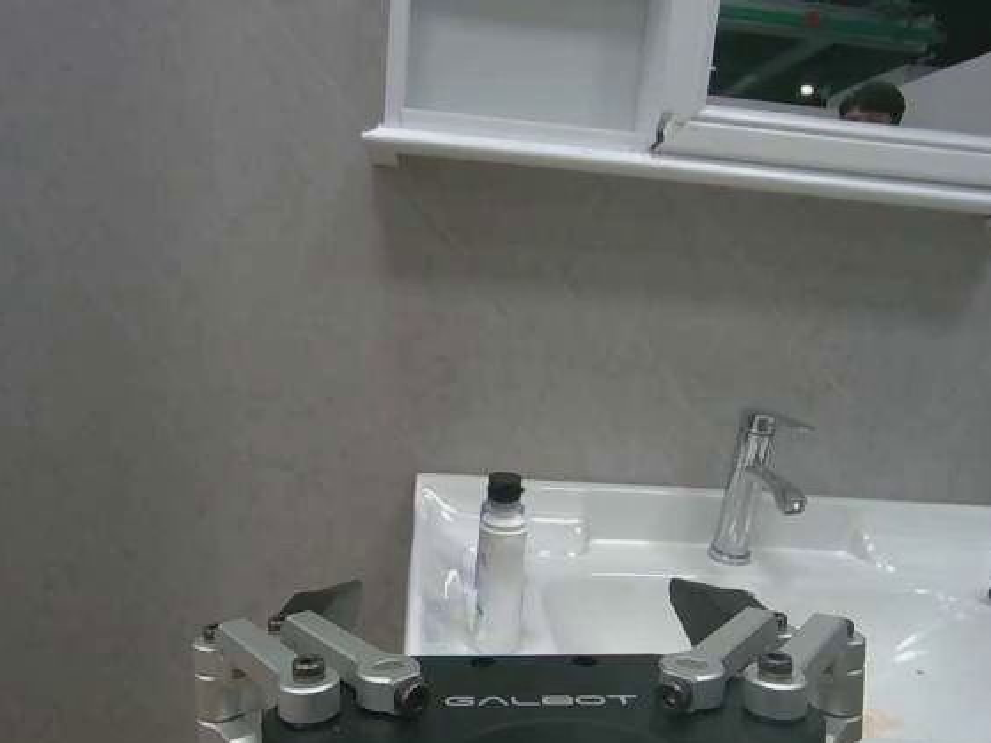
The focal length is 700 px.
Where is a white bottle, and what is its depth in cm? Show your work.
Position in the image: (500, 559)
Edge pixels: (476, 562), (524, 564)
Apparent size = sqrt((524 - 476)^2 + (564 - 562)^2) = 48 px
Physical size: about 4.0 cm
Distance from the camera = focal length * physical size / apparent size = 700 * 4.0 / 48 = 58.3 cm
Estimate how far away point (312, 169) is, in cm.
79.8
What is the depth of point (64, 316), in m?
0.812
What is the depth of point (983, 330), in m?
0.900
